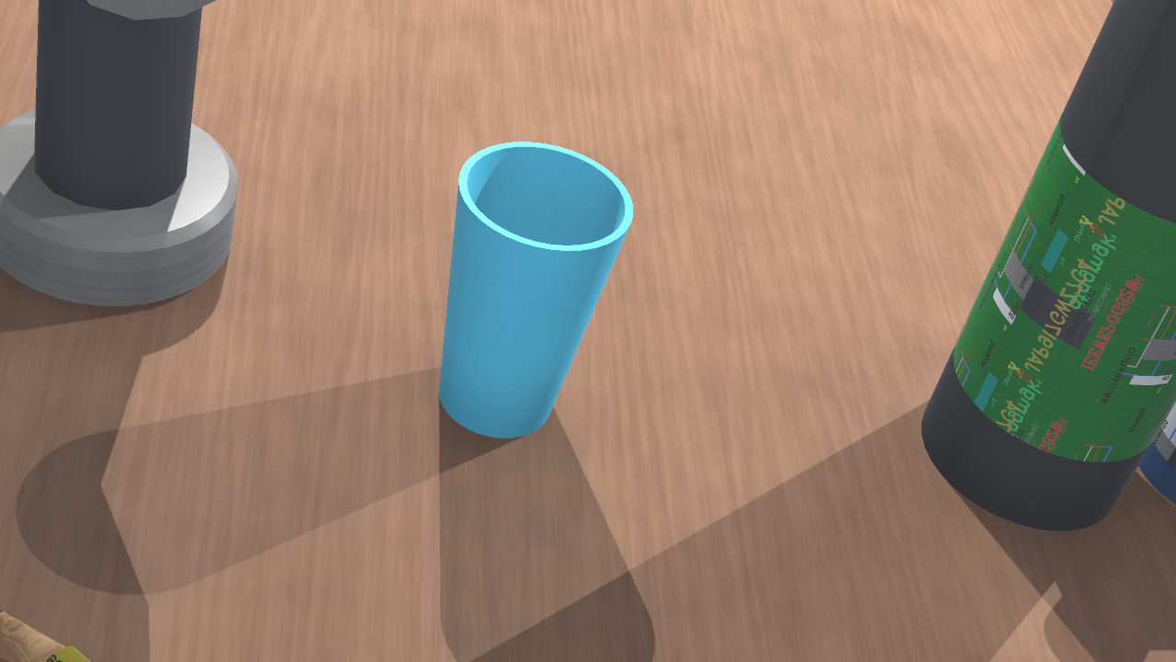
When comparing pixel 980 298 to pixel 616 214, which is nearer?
pixel 616 214

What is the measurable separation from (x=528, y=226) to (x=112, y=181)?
0.529ft

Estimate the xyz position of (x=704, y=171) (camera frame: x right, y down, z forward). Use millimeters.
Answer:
(57, -78, 876)

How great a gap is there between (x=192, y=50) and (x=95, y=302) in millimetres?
107

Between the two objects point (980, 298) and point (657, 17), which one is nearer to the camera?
point (980, 298)

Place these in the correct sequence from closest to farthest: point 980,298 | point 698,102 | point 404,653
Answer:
point 404,653, point 980,298, point 698,102

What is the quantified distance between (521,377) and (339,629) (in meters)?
0.122

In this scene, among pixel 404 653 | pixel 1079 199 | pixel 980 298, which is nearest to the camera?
pixel 404 653

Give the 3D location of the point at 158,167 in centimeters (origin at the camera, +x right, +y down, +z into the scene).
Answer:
(-16.7, -6.3, 69.8)

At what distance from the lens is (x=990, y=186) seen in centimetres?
92.4

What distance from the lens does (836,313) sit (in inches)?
31.98

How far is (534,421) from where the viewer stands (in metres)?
0.703

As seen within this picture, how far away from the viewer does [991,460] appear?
2.362 feet

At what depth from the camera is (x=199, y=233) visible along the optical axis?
2.319ft

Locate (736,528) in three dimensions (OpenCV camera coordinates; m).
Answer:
(0.057, 0.076, 0.693)

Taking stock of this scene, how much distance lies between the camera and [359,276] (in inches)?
29.85

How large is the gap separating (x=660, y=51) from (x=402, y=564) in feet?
1.324

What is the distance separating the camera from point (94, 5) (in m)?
0.621

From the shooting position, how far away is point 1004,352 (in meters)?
0.699

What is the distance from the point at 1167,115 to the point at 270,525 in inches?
13.55

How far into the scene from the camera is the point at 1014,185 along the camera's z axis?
3.052 ft

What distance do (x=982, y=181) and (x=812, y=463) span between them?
26.0 cm
